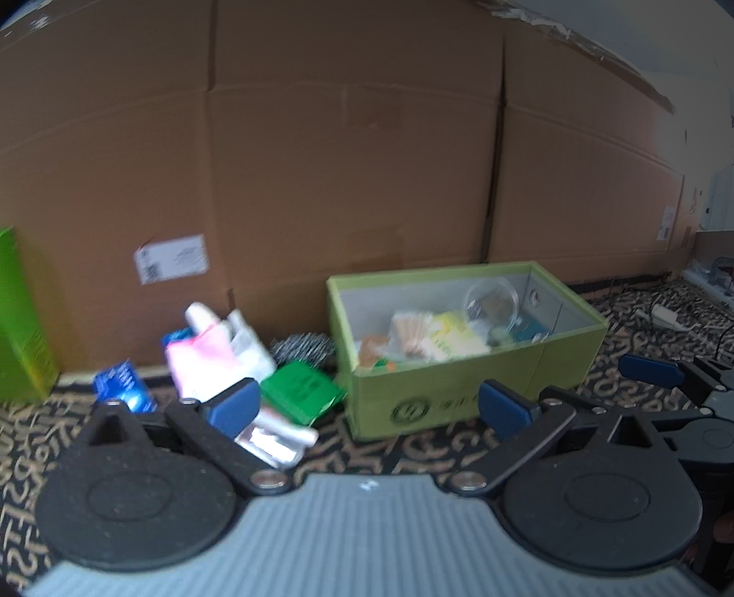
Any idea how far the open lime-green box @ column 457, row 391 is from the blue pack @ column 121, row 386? 36 centimeters
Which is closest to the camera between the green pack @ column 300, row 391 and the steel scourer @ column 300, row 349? the green pack
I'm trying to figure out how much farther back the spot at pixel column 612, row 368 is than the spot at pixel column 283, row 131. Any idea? 7 centimeters
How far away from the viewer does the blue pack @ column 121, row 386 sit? 30 centimeters
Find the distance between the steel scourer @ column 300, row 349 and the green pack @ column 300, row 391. 6 centimeters
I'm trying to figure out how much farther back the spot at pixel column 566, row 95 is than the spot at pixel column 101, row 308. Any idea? 6 centimeters
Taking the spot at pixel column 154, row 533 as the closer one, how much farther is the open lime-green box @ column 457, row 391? 25 centimeters
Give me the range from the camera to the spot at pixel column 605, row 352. 41 centimeters
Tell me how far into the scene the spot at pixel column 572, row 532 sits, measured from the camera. 4 centimeters
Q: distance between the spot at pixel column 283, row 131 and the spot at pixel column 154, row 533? 34 centimeters
